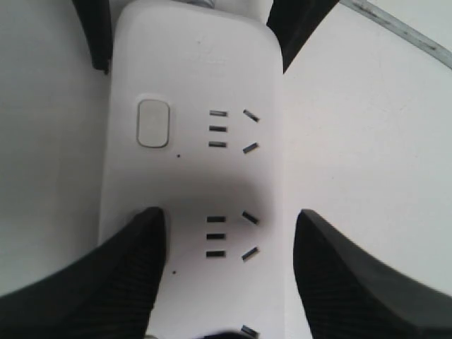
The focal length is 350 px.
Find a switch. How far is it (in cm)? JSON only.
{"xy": [152, 111], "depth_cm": 12.9}
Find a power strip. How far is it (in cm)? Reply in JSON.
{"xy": [193, 143], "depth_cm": 13.3}
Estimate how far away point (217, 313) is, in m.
0.13
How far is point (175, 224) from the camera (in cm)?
12.6
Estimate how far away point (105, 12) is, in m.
0.12
